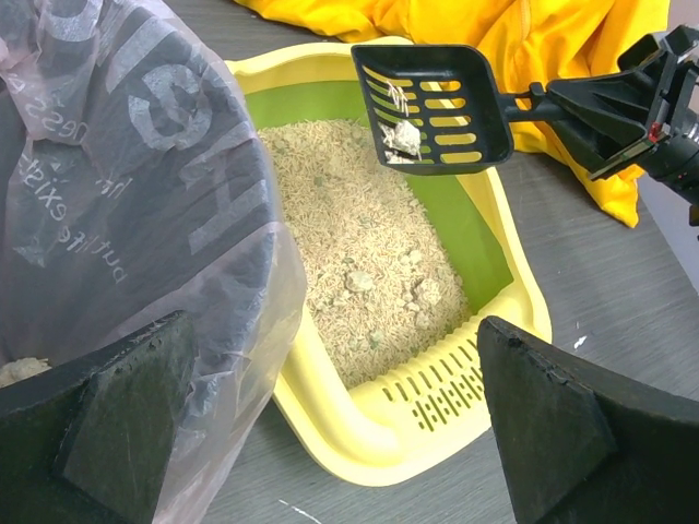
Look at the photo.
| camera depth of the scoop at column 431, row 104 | 35.9 cm. |
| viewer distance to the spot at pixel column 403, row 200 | 52.3 cm. |
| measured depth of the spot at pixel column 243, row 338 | 15.3 cm. |
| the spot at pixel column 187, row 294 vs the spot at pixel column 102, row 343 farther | The spot at pixel column 102, row 343. |
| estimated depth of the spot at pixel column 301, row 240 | 46.6 cm. |
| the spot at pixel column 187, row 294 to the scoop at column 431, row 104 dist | 25.6 cm. |
